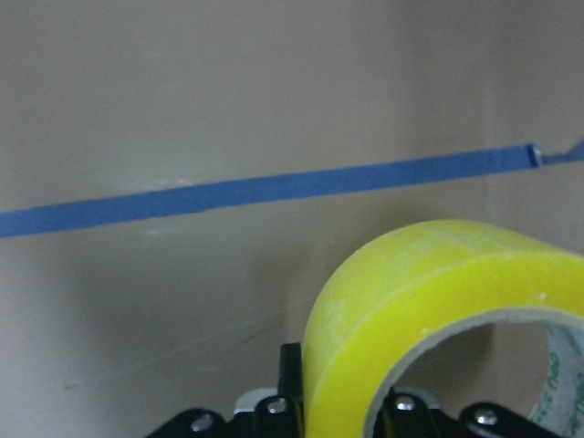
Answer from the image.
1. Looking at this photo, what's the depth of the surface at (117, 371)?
It's 17.7 cm away.
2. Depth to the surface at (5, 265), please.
Depth: 16.6 cm.
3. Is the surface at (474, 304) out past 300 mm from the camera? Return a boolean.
false
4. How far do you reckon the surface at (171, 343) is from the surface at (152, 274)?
Roughly 3.1 cm in a straight line.
